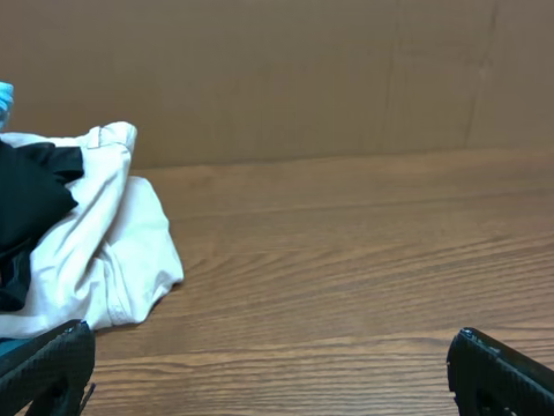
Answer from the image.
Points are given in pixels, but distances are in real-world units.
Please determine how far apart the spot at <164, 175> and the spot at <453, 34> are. 48.1 cm.
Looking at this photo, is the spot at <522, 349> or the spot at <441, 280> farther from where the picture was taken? The spot at <441, 280>.
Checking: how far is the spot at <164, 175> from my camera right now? 59.0 cm.
